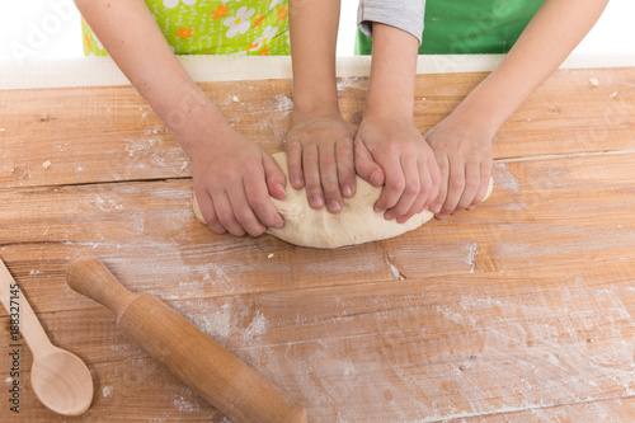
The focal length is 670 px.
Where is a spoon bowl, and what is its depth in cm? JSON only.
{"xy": [62, 382], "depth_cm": 78.2}
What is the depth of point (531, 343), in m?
0.85
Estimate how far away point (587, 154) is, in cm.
102.1
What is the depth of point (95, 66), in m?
1.00
